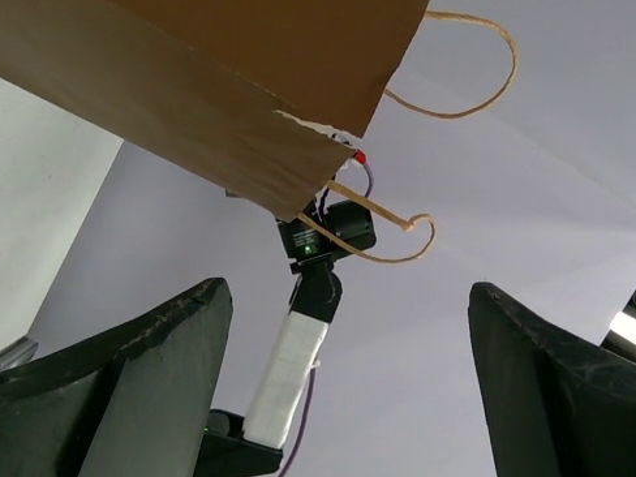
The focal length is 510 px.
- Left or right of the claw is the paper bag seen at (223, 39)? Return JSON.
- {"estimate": "left"}
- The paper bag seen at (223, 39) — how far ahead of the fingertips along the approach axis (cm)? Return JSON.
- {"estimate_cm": 9.3}
